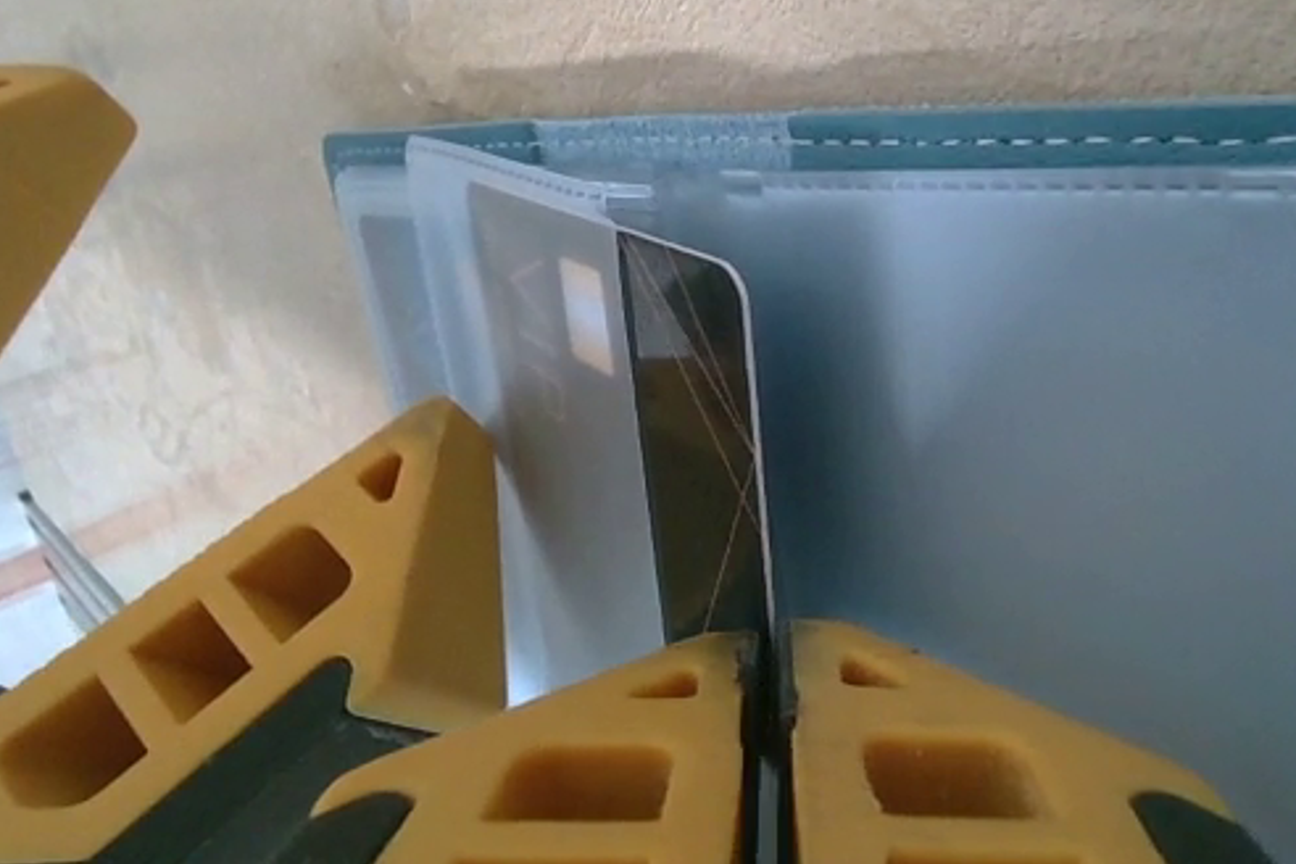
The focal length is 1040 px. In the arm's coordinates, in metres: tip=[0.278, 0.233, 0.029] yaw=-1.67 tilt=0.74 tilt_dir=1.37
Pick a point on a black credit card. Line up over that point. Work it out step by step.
Black credit card: pixel (694, 438)
Going straight down, the gripper lands at: (863, 602)
Error right in the image: about -0.016 m
Error up in the image: about 0.016 m
Image right, in the arm's axes = (cos(yaw), sin(yaw)) = (cos(-1.67), sin(-1.67)) = (-0.099, -0.995)
Image up, in the arm's axes = (-sin(yaw), cos(yaw)) = (0.995, -0.099)
Move = error right * image right + error up * image up = -0.016 * (-0.099, -0.995) + 0.016 * (0.995, -0.099) = (0.018, 0.014) m
New position = tip + move = (0.278, 0.233) + (0.018, 0.014) = (0.296, 0.247) m
Length of the move = sqrt(0.018^2 + 0.014^2) = 0.023 m
Lined up before moving (within 0.02 m)? 0.023 >= 0.02, so no
